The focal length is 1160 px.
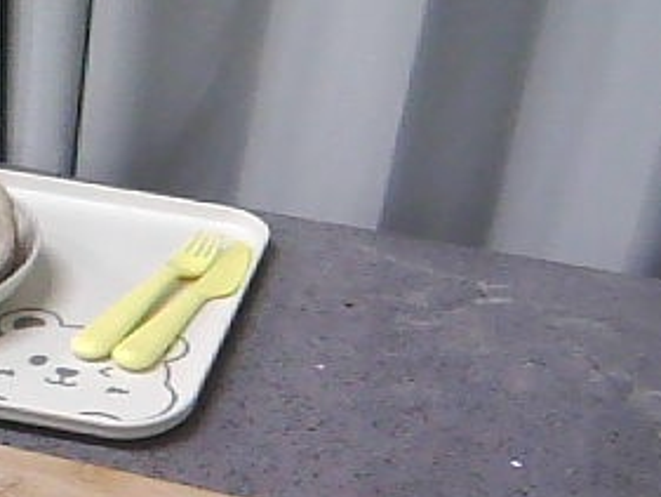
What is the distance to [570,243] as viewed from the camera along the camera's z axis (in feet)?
2.606

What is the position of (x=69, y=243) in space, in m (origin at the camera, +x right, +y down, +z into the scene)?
(-0.158, -0.003, 0.694)

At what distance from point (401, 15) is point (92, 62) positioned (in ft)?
0.684

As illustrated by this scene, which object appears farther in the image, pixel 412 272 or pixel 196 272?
pixel 412 272

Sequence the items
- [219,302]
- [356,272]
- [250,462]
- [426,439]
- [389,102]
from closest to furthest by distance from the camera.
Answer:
[250,462]
[426,439]
[219,302]
[356,272]
[389,102]

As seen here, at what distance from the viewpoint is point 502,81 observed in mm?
772

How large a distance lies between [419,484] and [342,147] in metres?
0.324

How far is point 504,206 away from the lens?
80.5cm

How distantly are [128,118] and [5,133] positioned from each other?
9.6 cm

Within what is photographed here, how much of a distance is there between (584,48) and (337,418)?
315mm

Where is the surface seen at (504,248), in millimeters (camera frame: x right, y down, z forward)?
(121, 0, 817)

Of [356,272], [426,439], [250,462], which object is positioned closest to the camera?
[250,462]

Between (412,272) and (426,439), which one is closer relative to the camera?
(426,439)

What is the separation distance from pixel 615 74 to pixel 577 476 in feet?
0.973

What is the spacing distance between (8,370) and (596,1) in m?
0.420

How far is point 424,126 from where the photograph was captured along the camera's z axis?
30.54 inches

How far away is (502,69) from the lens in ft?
2.519

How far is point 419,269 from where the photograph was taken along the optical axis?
0.734m

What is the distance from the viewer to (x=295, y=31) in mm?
782

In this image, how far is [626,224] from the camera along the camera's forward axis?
2.537 feet

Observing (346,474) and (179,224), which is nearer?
(346,474)

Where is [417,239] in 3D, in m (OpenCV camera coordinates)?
(0.058, -0.006, 0.781)

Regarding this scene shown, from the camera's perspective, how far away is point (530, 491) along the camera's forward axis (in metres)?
0.530
